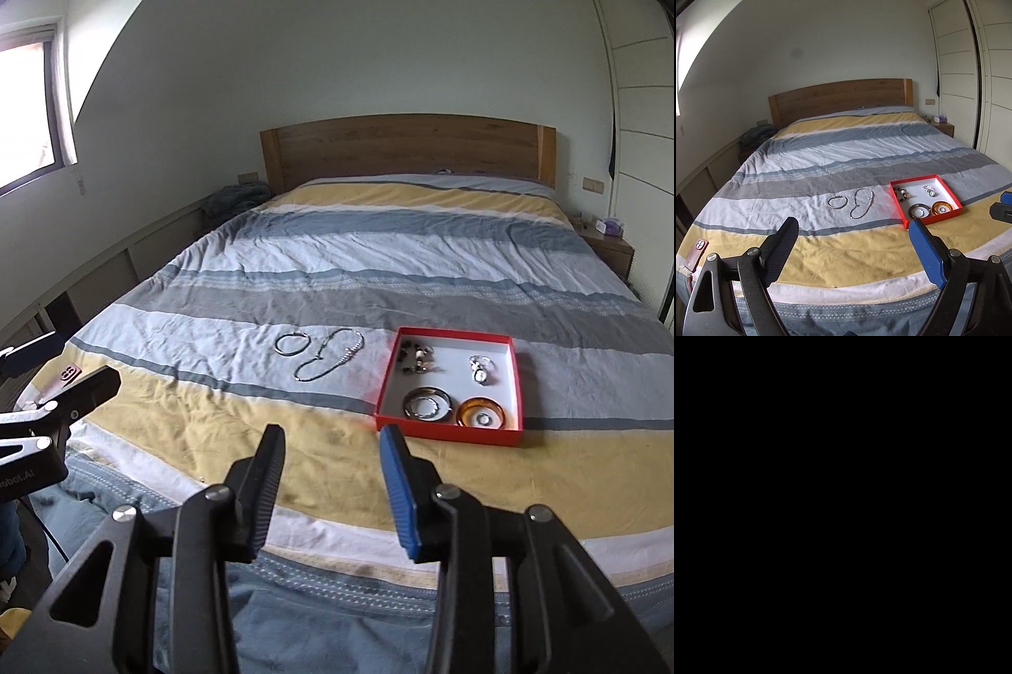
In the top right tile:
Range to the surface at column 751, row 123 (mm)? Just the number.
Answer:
1949
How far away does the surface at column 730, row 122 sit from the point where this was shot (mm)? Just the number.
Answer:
1543
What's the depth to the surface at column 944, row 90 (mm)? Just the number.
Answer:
1727
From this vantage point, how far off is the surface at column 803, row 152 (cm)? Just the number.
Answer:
107.2
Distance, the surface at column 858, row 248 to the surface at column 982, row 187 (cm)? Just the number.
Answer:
57.2
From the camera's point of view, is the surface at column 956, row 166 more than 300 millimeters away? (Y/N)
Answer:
Y
